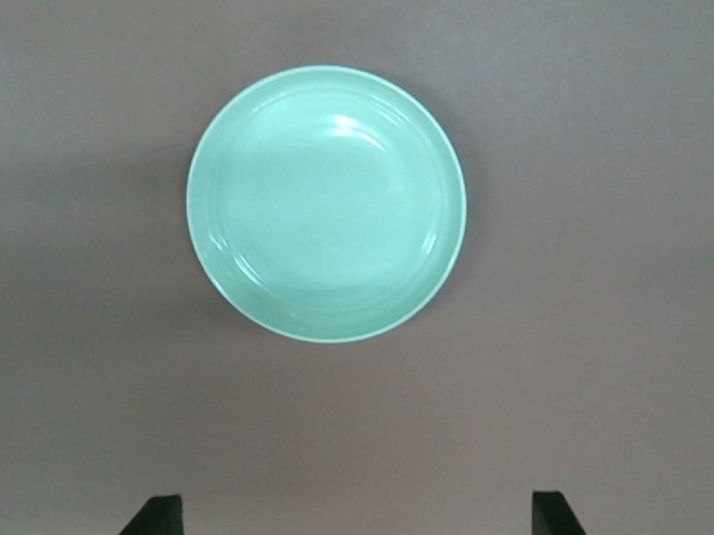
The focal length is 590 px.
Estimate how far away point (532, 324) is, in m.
0.472
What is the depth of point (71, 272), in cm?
44.8
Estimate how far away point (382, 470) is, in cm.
50.3
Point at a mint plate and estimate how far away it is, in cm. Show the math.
Pixel: (324, 202)
Opposite edges: (226, 105), (425, 303)
Size in pixels = √((425 - 226)² + (303 - 105)²) = 281 px
Actual size ≈ 19.5 cm
Distance = focal length · actual size / size in pixels = 590 · 19.5 / 281 = 40.9 cm
